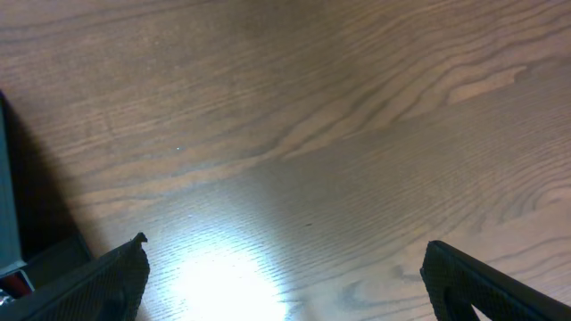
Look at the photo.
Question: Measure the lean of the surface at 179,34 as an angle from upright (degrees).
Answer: approx. 90 degrees

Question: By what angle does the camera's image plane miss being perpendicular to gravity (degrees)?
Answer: approx. 10 degrees

